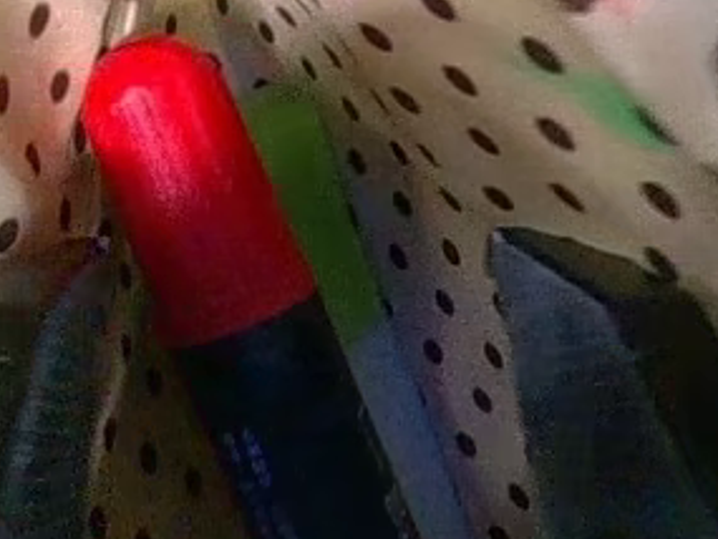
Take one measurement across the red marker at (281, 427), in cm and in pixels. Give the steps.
Real size ≈ 1.8 cm
Opposite edges: (219, 455), (358, 395)
Size in the image = √((358 - 219)² + (455 - 395)²) = 151 px
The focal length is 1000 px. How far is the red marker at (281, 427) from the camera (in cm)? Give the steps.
Depth = focal length × real size / size in the image = 1000 × 1.8 / 151 = 11.9 cm
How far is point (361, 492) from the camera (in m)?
0.120
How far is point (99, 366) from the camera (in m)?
0.094
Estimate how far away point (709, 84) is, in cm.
6.5
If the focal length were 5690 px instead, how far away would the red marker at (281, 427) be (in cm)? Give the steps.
Depth = focal length × real size / size in the image = 5690 × 1.8 / 151 = 67.8 cm
